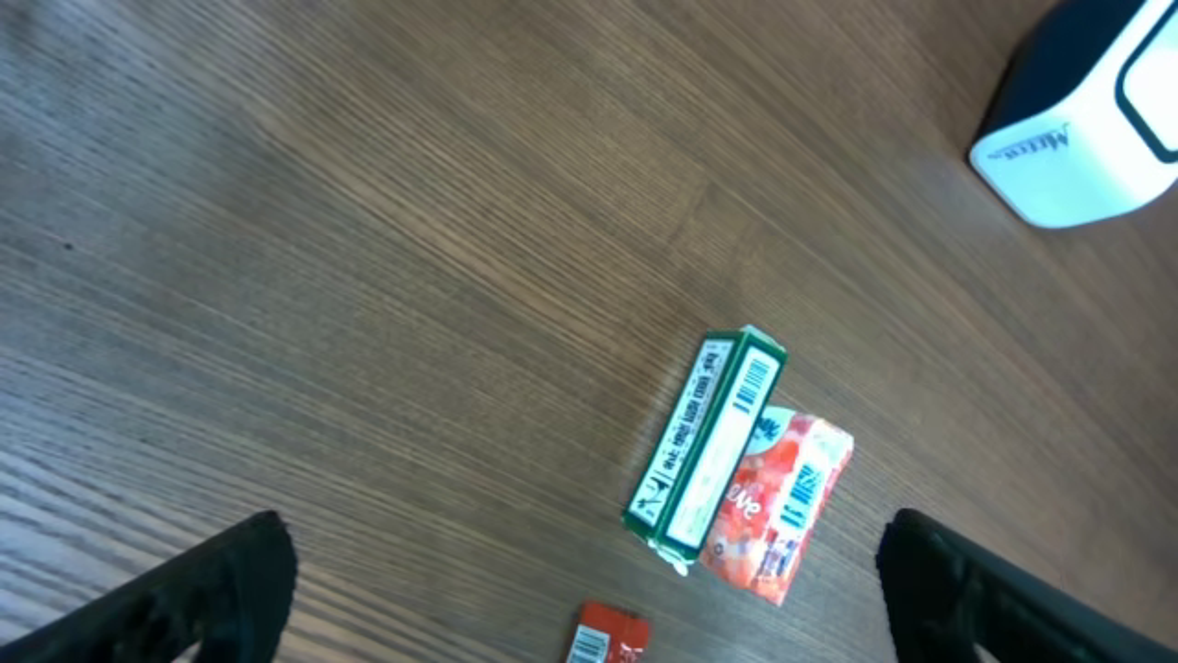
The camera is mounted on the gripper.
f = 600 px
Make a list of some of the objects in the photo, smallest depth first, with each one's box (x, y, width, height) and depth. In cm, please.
red candy packet: [699, 407, 153, 199], 23.1 cm
green and white box: [622, 326, 166, 247], 24.4 cm
white and black device: [970, 0, 208, 228], 29.6 cm

